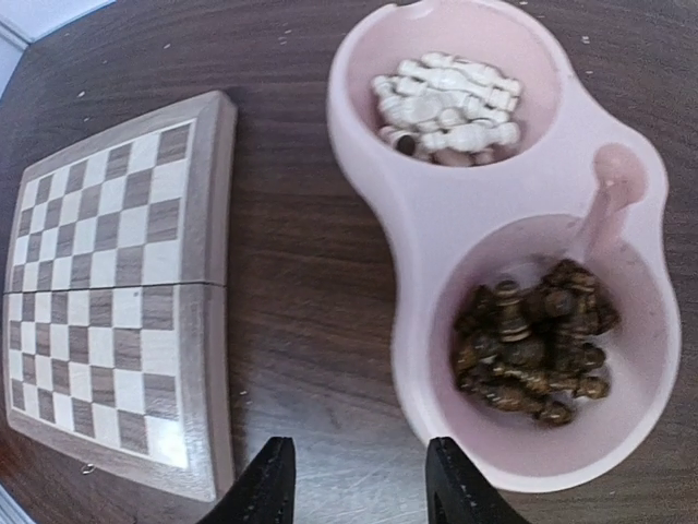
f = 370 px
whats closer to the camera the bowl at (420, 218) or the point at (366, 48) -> bowl at (420, 218)
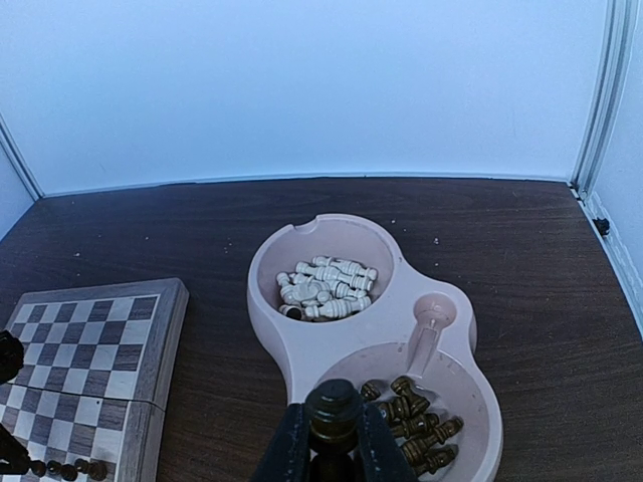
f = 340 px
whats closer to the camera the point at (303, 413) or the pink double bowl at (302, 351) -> point at (303, 413)
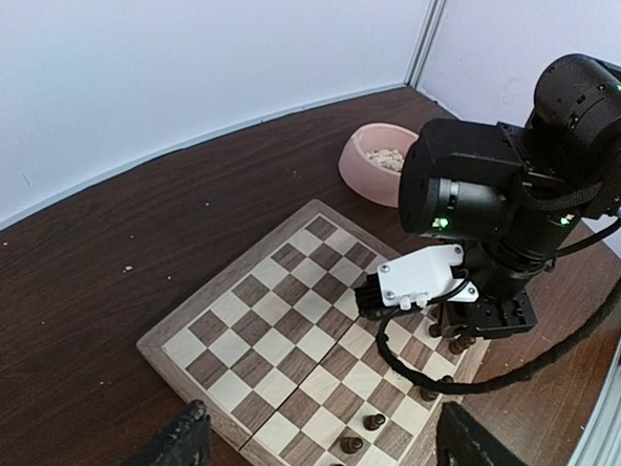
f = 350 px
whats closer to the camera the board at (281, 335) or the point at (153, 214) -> board at (281, 335)
